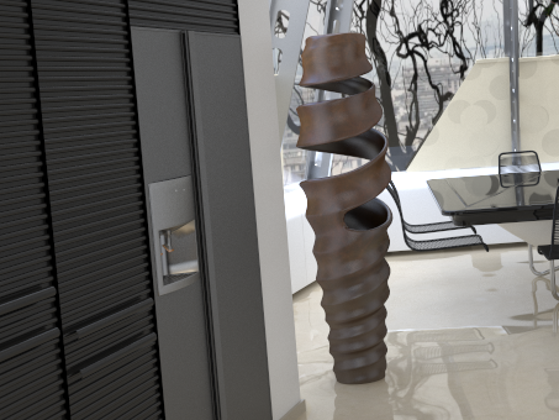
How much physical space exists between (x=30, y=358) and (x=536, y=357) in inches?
137

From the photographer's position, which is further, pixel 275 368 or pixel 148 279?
pixel 275 368

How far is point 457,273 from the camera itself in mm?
8829

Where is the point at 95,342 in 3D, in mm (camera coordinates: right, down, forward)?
(-574, 416, 3529)

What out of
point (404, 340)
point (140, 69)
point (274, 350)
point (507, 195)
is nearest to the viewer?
point (140, 69)

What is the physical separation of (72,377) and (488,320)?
4093 millimetres

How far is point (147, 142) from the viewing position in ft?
12.8

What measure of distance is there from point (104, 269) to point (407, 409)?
84.0 inches

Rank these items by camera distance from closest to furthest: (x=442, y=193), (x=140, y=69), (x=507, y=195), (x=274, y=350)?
(x=140, y=69), (x=274, y=350), (x=507, y=195), (x=442, y=193)

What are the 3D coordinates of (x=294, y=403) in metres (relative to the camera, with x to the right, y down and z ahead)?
(0.07, 0.92, 5.26)

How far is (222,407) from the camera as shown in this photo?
4.40m

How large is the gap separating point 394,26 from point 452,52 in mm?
593

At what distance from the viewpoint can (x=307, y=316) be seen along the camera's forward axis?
7.64m

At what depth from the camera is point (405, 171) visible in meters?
10.5

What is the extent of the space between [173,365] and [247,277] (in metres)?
0.78

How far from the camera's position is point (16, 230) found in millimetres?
3159

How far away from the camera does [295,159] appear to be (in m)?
10.0

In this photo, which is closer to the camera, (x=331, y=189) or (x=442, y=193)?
(x=331, y=189)

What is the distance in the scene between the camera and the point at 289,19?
27.5ft

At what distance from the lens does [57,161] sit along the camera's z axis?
3.36m

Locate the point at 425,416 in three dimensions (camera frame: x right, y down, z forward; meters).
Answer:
(0.68, 0.96, 5.07)

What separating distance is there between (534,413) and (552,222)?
2.17 metres

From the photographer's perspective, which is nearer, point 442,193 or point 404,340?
point 404,340
